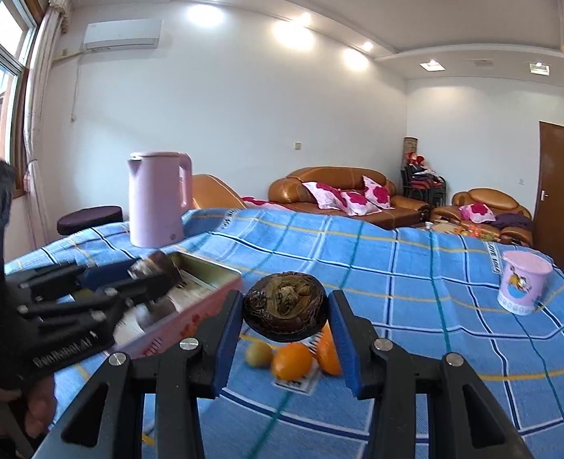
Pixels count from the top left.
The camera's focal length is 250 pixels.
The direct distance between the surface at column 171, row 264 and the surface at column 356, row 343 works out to 14.2cm.
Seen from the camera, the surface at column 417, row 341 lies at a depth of 23.8cm.
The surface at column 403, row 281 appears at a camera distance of 38.5cm.
